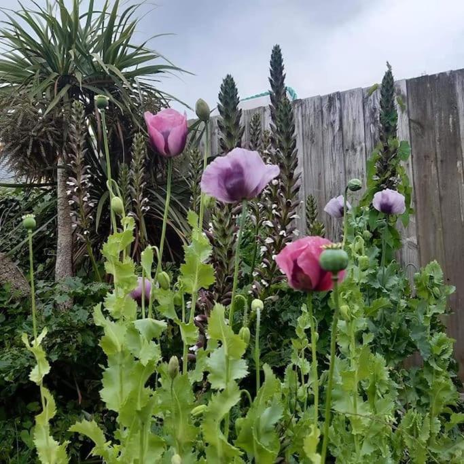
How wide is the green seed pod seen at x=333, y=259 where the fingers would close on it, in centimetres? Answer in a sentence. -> The breadth of the green seed pod seen at x=333, y=259 is about 3.3 cm.
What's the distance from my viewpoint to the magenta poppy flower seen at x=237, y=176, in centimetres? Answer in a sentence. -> From where the picture was taken, the magenta poppy flower seen at x=237, y=176 is about 116.1 cm away.
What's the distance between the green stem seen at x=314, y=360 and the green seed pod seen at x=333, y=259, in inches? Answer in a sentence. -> The vector from the green stem seen at x=314, y=360 to the green seed pod seen at x=333, y=259 has a length of 8.9 in.
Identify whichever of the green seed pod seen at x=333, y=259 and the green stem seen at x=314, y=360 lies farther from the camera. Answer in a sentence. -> Of the green seed pod seen at x=333, y=259 and the green stem seen at x=314, y=360, the more distant from the viewpoint is the green stem.
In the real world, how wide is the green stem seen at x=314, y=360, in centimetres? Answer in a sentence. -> The physical width of the green stem seen at x=314, y=360 comes out to 0.6 cm.
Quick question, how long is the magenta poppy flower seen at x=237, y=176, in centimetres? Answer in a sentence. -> In real life, the magenta poppy flower seen at x=237, y=176 is about 13.1 cm long.
